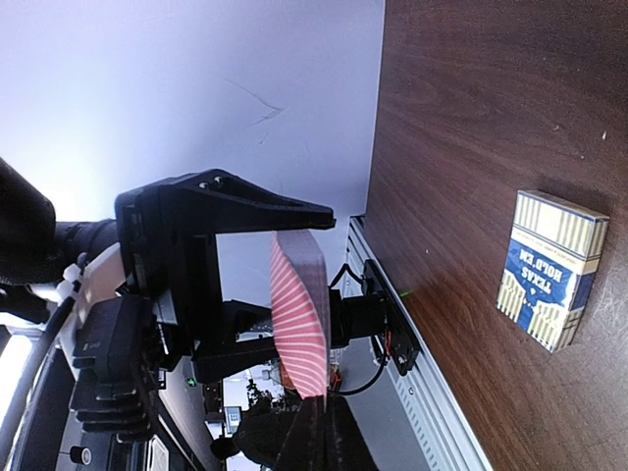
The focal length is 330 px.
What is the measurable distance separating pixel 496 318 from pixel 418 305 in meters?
0.148

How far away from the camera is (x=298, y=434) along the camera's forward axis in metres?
0.070

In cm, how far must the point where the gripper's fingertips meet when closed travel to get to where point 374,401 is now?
53.2

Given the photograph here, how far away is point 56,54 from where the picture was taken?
366 millimetres

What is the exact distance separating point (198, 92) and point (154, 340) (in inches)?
18.13

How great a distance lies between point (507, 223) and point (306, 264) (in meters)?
0.192

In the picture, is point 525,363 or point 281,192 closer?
point 525,363

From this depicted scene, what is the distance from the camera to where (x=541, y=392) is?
0.629 feet

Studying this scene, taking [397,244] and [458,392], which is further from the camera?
[397,244]

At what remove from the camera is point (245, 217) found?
14.4 cm

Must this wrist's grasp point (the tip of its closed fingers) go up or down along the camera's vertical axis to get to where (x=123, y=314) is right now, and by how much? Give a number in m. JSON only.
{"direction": "up", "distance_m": 0.026}

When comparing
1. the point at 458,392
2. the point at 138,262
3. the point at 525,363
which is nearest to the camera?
the point at 138,262

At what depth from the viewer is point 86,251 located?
15.2 cm

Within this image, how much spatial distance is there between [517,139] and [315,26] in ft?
1.193

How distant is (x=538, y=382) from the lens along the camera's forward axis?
19.6cm

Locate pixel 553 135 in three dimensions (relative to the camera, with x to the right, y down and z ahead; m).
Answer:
(0.157, -0.065, 0.177)

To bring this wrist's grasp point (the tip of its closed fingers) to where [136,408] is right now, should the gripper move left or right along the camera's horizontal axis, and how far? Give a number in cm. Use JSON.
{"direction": "left", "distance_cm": 5.3}

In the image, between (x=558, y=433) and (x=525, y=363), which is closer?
(x=558, y=433)

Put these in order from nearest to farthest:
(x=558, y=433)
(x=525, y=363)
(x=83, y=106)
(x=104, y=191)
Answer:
1. (x=558, y=433)
2. (x=525, y=363)
3. (x=83, y=106)
4. (x=104, y=191)

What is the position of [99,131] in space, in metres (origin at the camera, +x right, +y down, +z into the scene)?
(-0.371, -0.171, 0.461)

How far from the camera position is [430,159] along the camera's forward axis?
1.136 ft

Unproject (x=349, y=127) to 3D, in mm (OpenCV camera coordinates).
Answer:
(51, -176, 533)

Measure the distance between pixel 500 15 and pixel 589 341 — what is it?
24.8 cm

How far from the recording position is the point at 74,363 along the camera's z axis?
77 mm

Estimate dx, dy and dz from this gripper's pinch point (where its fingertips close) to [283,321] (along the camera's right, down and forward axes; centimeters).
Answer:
(-1.7, -1.7, 4.7)

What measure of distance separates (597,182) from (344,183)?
46.8cm

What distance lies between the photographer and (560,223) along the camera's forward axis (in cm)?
16.1
